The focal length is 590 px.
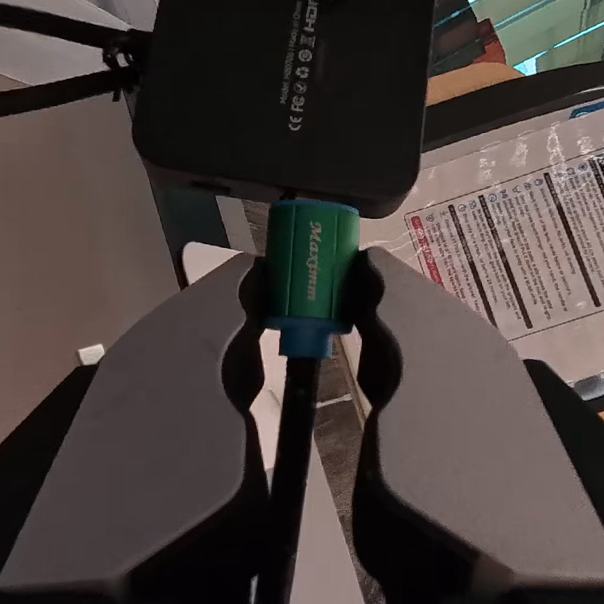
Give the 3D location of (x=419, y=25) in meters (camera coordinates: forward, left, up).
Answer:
(0.129, -0.026, 0.062)

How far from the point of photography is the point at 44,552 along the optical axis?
0.222 ft

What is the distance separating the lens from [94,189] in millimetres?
469

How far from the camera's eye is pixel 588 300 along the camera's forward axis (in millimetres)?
465

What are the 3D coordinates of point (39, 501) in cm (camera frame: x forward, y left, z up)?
(7.4, 3.2, -2.4)

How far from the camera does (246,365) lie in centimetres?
10.0

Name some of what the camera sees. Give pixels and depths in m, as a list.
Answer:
- switch (286,78): 0.125 m
- green HDMI plug (305,259): 0.119 m
- laminated sheet (588,222): 0.473 m

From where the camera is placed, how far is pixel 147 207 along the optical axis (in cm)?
52.9

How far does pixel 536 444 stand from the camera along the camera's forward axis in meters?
0.079

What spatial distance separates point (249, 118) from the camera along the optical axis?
0.123 m

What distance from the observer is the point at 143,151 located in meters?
0.122
